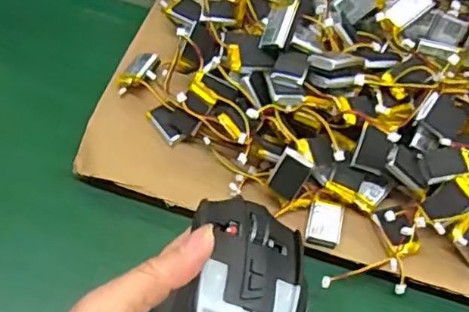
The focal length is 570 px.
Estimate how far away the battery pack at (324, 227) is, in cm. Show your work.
Endpoints: (328, 202), (319, 245)
Real size ~ 2.7 cm
Size in the image = sqrt((328 - 319)**2 + (245 - 202)**2) = 44 px
Distance = focal length * real size / size in the image = 570 * 2.7 / 44 = 35.0 cm
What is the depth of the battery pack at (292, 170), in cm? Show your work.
Endpoints: (301, 154), (276, 194)
Real size ~ 2.9 cm
Size in the image = sqrt((301 - 276)**2 + (194 - 154)**2) = 47 px
Distance = focal length * real size / size in the image = 570 * 2.9 / 47 = 35.2 cm
